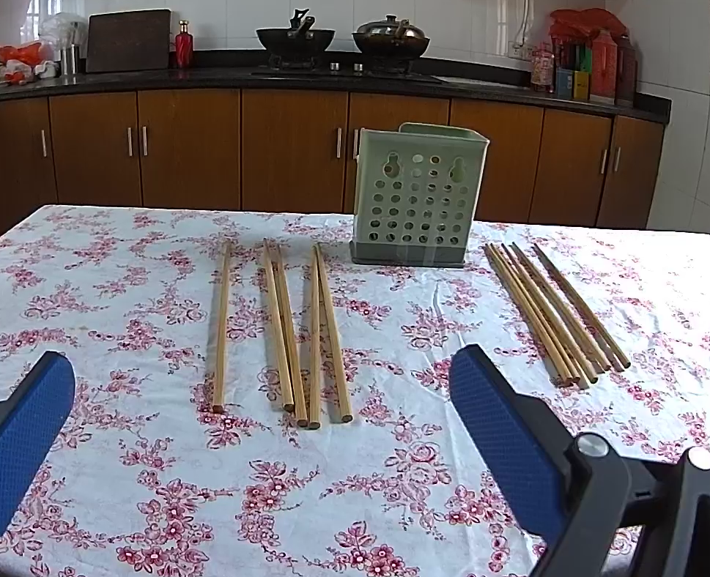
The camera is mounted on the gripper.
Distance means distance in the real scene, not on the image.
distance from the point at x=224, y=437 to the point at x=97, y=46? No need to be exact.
Just about 214 centimeters.

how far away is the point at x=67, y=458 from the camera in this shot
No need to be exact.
About 21 centimeters.

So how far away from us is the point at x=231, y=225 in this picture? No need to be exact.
The point at x=231, y=225 sits about 53 centimeters away.

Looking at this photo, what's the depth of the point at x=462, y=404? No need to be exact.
About 12 centimeters from the camera.

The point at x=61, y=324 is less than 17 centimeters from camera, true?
no

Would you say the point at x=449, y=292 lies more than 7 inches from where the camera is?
yes

